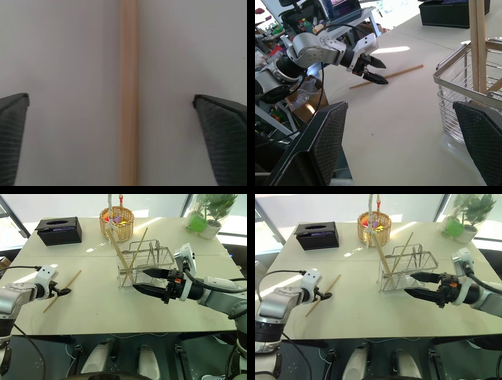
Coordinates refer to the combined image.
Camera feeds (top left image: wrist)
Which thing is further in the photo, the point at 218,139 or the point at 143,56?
the point at 143,56

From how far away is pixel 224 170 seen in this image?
0.285ft

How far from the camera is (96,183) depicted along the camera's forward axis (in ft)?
0.36

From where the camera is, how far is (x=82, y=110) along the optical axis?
0.372 feet

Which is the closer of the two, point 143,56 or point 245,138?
point 245,138

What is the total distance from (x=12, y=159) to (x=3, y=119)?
1.5 centimetres

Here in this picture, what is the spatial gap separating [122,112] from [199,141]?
3.2cm

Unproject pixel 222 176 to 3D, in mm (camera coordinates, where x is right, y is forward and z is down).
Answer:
(30, 87, 26)

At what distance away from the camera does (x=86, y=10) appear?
118 mm

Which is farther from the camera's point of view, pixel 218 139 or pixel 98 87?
pixel 98 87

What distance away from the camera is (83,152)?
111 millimetres

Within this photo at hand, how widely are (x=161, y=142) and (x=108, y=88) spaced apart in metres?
0.03

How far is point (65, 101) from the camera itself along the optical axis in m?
0.11

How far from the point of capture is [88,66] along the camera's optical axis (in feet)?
0.38

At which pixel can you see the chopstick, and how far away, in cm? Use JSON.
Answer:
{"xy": [127, 87], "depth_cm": 11.3}

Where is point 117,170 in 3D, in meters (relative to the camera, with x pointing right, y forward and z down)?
(-0.003, 0.111, 0.032)

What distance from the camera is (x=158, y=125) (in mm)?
113

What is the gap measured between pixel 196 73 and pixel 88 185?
0.06 m
